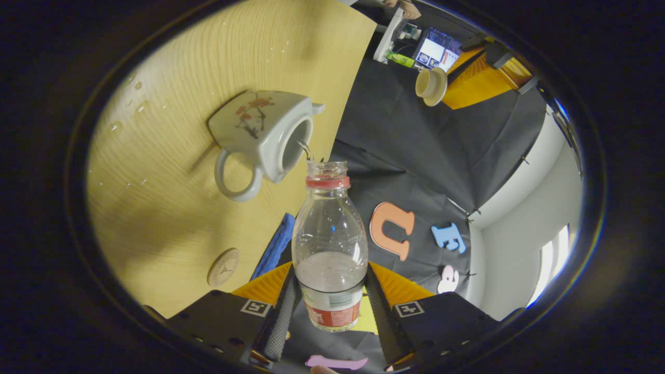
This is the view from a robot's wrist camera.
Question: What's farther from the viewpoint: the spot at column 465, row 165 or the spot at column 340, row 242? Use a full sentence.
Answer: Of the spot at column 465, row 165 and the spot at column 340, row 242, the more distant from the viewpoint is the spot at column 465, row 165.

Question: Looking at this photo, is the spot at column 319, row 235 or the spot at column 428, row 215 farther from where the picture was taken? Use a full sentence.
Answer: Seen from the camera, of the spot at column 319, row 235 and the spot at column 428, row 215 the further one is the spot at column 428, row 215.

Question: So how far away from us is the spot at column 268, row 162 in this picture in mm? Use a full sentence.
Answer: From the look of it, the spot at column 268, row 162 is 109 mm from the camera.

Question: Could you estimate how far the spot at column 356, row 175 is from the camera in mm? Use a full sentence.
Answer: The spot at column 356, row 175 appears at a camera distance of 1010 mm.

